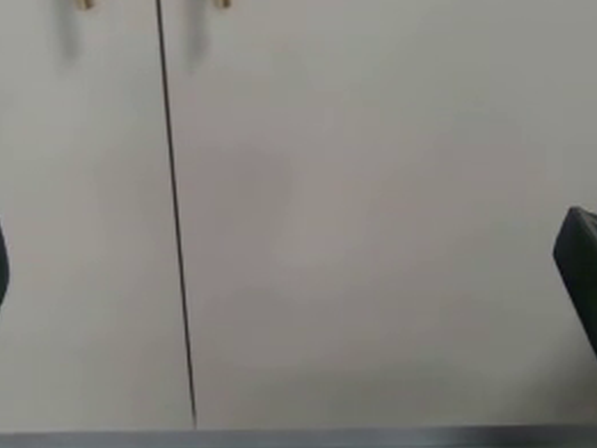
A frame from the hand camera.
[INFO] range to point [513, 120] (centimetres): 50.7
[INFO] point [138, 147] distance from viewpoint (centimetres): 49.0
[INFO] closest to lens, point [316, 341] or point [547, 440]: point [316, 341]
[INFO] point [211, 396] camera distance (centimetres): 65.3
